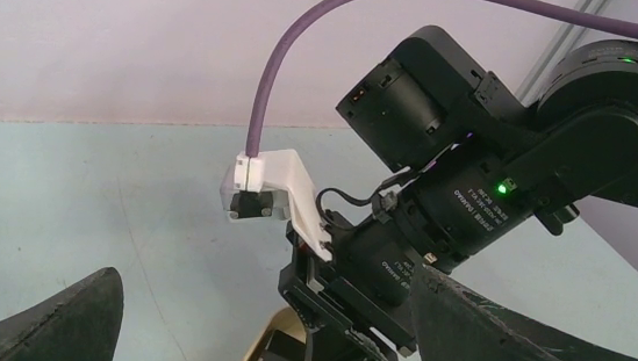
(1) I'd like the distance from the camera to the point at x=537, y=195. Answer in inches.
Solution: 10.1 inches
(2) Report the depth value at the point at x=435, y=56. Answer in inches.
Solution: 10.2 inches
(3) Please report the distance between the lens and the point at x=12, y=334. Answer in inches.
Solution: 3.4 inches
